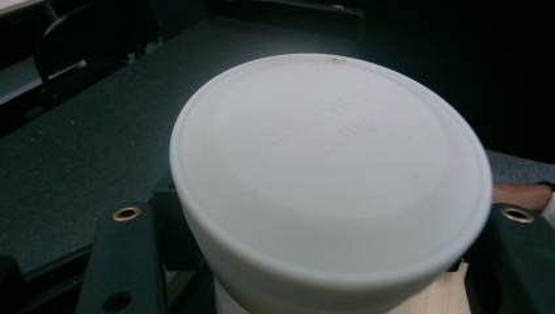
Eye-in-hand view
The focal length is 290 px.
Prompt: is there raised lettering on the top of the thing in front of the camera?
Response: yes, faint embossed lettering

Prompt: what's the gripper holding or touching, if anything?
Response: A round white object that looks like a tub or lid sits between the jaws, but contact isn't clearly visible.

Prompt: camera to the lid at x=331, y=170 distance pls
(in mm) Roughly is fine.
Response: 72 mm.

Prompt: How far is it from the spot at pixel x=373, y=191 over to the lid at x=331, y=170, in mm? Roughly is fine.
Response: 11 mm.

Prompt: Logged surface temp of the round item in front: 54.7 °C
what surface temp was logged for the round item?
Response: The logged surface temp is 54.7 °C.

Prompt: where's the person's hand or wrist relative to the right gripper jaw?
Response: behind it, at the right edge

